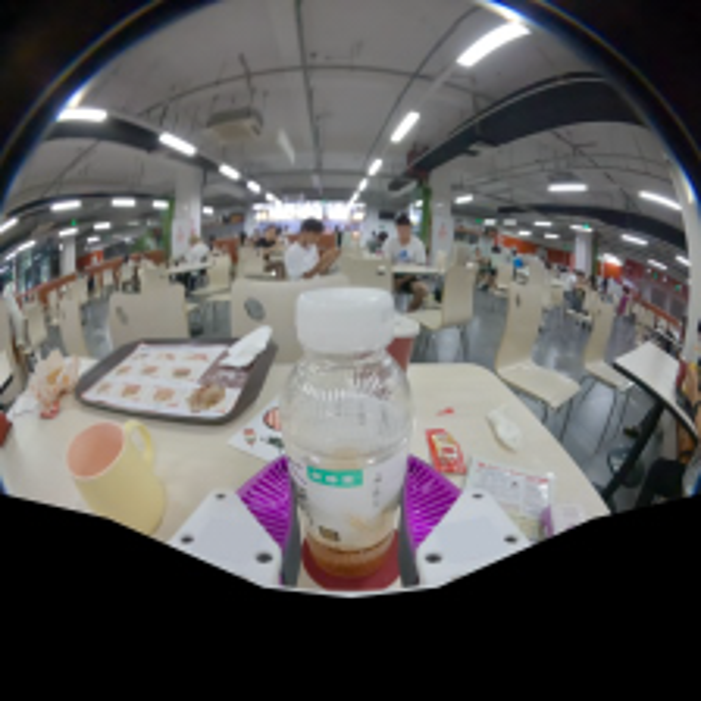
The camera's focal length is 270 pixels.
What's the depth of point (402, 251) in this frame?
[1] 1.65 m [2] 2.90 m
2
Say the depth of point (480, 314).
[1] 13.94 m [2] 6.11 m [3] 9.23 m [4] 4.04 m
4
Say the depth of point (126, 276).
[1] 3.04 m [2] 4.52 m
2
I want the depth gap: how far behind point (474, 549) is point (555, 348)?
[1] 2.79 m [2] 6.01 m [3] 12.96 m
1
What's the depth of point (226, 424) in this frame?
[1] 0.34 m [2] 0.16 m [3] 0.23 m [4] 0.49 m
1
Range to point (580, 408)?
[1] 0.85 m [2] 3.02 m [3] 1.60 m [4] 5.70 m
3
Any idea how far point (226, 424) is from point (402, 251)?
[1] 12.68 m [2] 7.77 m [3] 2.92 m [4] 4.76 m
3
